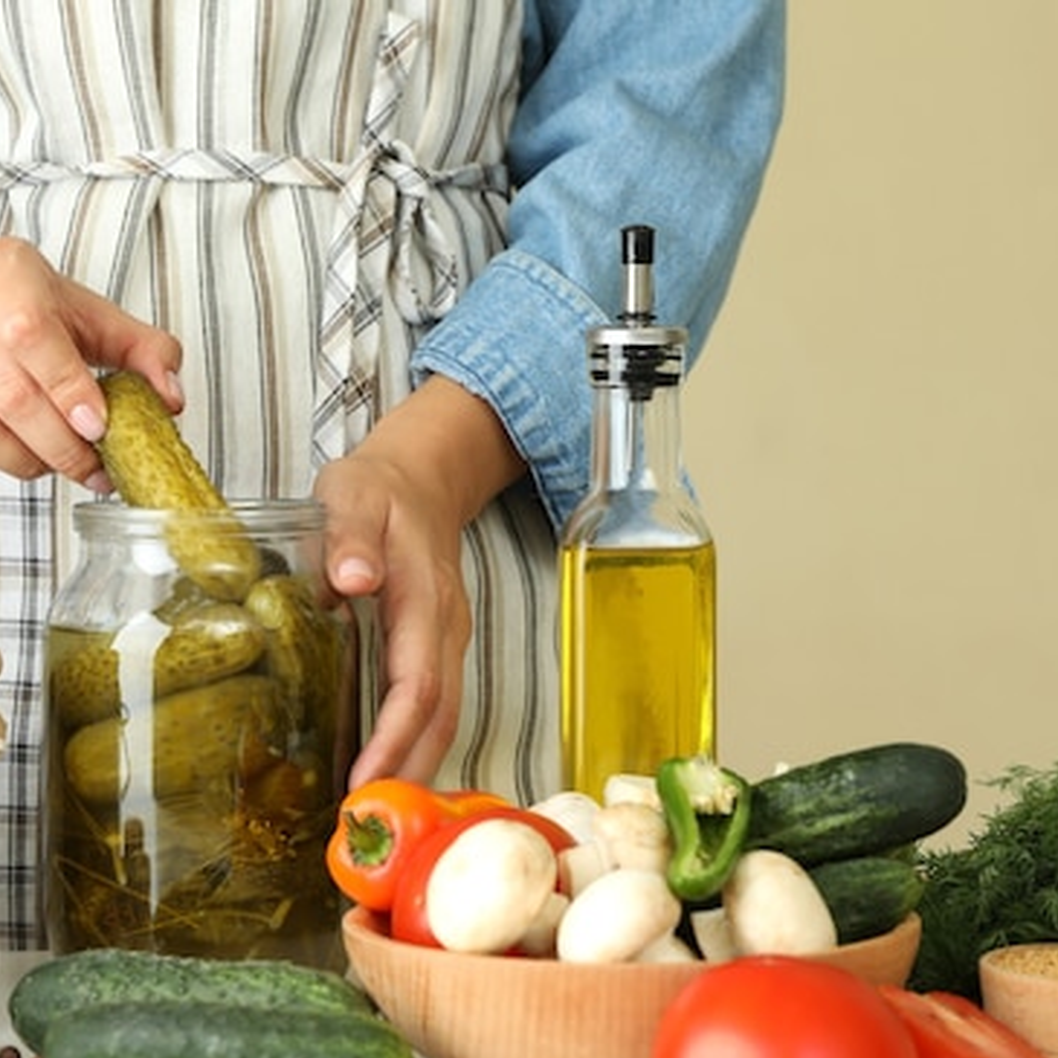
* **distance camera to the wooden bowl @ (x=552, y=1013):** 1.58 m
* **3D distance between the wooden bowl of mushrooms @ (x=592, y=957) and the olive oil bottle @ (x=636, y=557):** 0.24 m
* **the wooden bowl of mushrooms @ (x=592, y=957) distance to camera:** 1.57 m
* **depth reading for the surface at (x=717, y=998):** 1.51 m
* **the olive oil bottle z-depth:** 1.75 m
